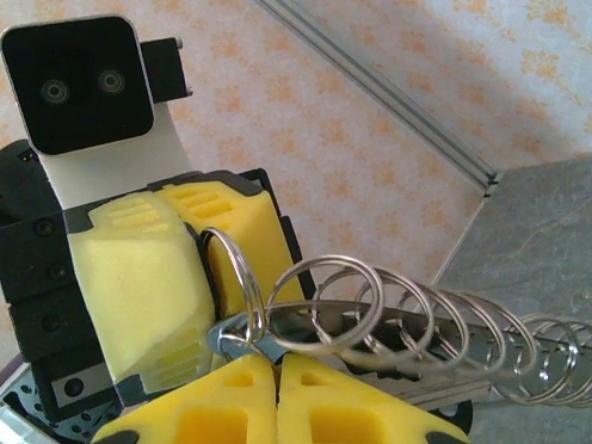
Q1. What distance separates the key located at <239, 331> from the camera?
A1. Around 9.1 centimeters

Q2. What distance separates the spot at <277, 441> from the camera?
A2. Around 6.3 centimeters

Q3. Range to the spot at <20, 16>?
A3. Around 72.3 centimeters

